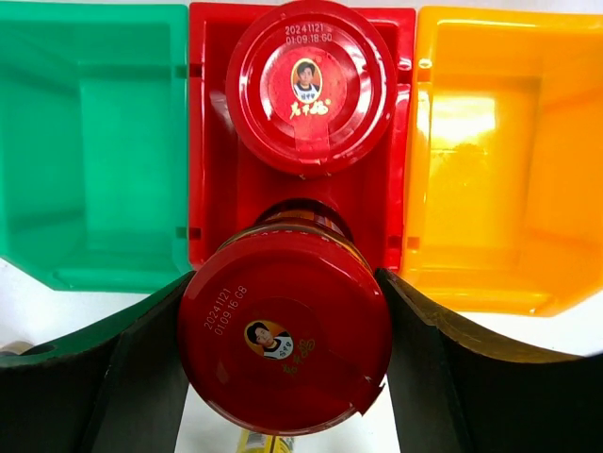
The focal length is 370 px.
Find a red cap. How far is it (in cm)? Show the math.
Location: (311, 79)
Edge pixels: (226, 88), (395, 88)
Span in pixels = 395 - 226 = 169 px
Real span ~ 6.5 cm
Depth = focal length * real span / span in pixels = 370 * 6.5 / 169 = 14.2 cm
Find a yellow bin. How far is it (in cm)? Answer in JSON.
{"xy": [503, 236], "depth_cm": 27.8}
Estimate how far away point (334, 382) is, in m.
0.106
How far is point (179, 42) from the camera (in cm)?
19.9
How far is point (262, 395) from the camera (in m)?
0.108
